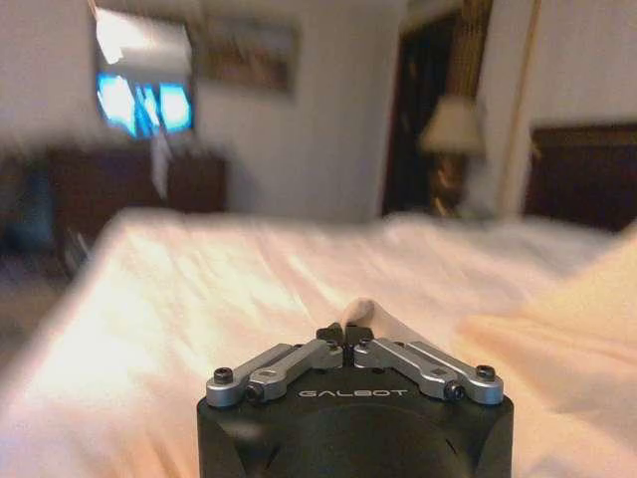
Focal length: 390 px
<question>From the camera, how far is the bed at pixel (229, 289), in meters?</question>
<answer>I'd say 0.879 m.</answer>
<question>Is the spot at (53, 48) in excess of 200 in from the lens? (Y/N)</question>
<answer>N</answer>
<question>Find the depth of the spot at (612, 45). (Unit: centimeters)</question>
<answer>The spot at (612, 45) sits about 187.0 cm away.</answer>
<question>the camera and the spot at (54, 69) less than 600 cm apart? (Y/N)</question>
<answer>Y</answer>
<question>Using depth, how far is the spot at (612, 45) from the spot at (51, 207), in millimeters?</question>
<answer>About 3350 mm, straight-line.</answer>
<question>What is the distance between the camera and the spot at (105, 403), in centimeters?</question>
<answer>I'd estimate 45.9 cm.</answer>
